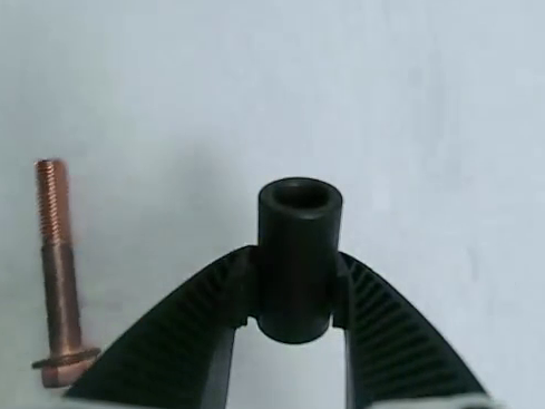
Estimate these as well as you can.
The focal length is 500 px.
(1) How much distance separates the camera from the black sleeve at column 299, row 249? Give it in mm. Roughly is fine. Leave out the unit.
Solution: 120
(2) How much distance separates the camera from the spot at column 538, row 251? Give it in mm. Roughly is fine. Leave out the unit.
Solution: 172
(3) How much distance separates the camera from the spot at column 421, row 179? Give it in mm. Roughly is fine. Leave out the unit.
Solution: 174
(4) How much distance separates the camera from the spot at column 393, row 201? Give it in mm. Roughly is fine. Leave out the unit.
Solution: 174
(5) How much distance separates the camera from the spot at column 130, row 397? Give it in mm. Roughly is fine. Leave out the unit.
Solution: 86
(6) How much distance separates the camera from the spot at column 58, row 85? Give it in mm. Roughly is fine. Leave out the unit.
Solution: 191
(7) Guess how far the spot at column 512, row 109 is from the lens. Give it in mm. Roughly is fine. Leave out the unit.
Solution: 175
